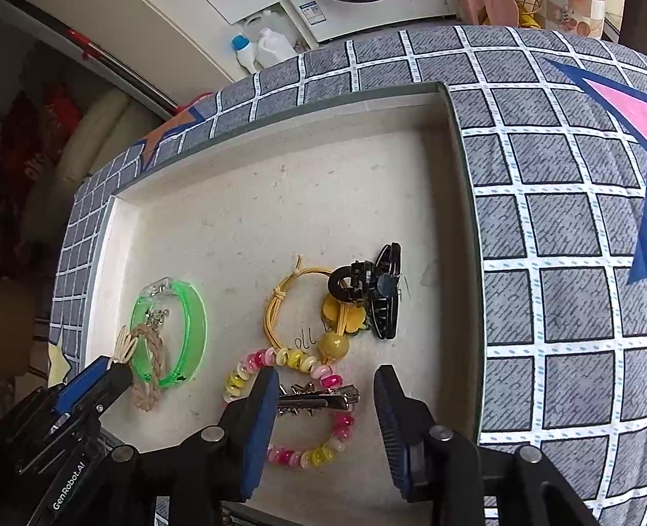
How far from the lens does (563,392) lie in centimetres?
9.8

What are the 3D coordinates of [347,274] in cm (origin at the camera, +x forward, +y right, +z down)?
(13.5, 1.0, 0.5)

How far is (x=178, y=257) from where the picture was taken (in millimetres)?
217

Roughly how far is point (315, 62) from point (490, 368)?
24.7 cm

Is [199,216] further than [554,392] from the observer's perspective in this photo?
Yes

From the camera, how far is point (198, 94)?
970mm

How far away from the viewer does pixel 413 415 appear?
3.25 inches

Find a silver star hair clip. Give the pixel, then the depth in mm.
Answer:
(318, 400), 129 mm

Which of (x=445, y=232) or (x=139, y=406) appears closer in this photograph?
(x=445, y=232)

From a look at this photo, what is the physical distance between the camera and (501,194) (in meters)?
0.137

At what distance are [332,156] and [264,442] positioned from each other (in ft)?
0.519

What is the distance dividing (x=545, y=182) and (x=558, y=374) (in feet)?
0.313

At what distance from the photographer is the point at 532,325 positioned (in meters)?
0.115

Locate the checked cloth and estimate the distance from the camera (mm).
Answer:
[560, 236], 118 mm

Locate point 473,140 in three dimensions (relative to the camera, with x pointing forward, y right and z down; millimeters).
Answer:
(151, 83, -71)

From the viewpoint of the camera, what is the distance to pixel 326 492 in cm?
12.6

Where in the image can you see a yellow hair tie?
[283,301]

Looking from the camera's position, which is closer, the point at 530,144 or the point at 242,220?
the point at 530,144

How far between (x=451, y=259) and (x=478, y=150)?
0.068 meters

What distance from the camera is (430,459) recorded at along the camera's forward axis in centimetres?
6.5
